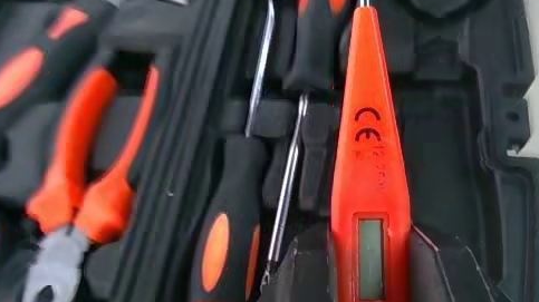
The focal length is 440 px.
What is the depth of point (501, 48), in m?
0.194
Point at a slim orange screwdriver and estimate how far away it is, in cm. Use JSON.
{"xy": [369, 200], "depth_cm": 9.1}
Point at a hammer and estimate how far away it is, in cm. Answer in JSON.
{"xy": [37, 75], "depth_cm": 21.6}
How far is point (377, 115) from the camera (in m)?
0.098
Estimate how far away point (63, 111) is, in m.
0.206
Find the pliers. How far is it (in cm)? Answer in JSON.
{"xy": [77, 218], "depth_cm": 17.9}
